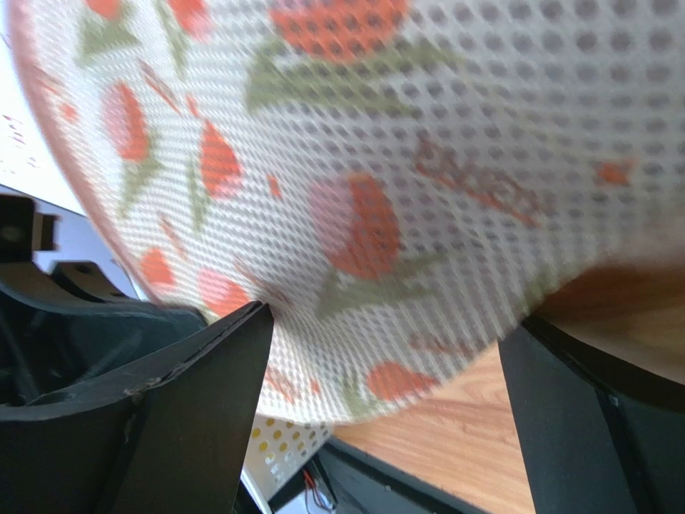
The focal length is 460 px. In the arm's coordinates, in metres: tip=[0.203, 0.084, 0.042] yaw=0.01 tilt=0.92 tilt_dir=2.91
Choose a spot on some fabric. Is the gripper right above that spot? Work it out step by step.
Fabric: at (371, 163)
Spot straight below the gripper: (380, 308)
Gap right in the image ~ 0.006 m
Gap up in the image ~ 0.057 m
Image right, in the arm's axes = (cos(yaw), sin(yaw)) = (cos(0.01), sin(0.01)) = (1.000, 0.010)
Image up, in the arm's axes = (-sin(yaw), cos(yaw)) = (-0.010, 1.000)
Move = gap right * image right + gap up * image up = 0.006 * (1.000, 0.010) + 0.057 * (-0.010, 1.000) = (0.005, 0.057) m
Goal = tip + move = (0.203, 0.084) + (0.005, 0.057) = (0.208, 0.141) m
Distance to move = sqrt(0.005**2 + 0.057**2) = 0.057 m
Lined up (within 0.02 m)? 0.057 >= 0.02, so no
